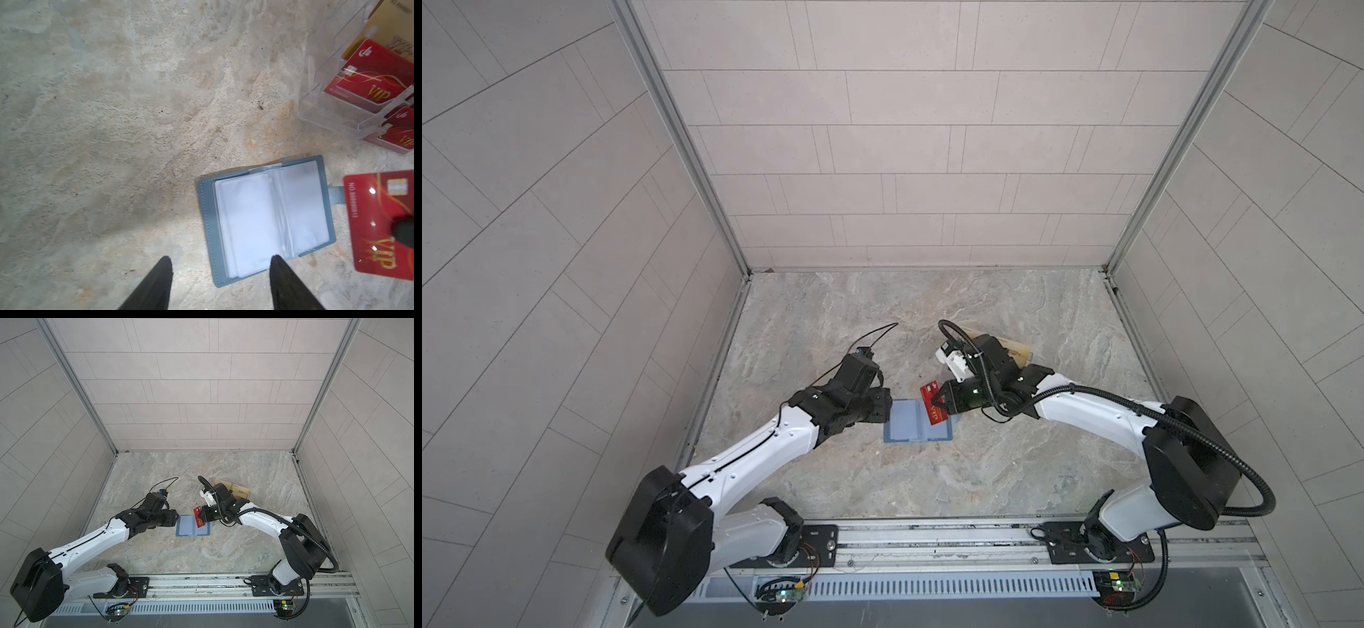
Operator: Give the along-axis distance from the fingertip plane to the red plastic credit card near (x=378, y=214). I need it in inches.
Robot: 1 in
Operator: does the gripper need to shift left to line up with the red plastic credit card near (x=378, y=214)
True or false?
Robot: false
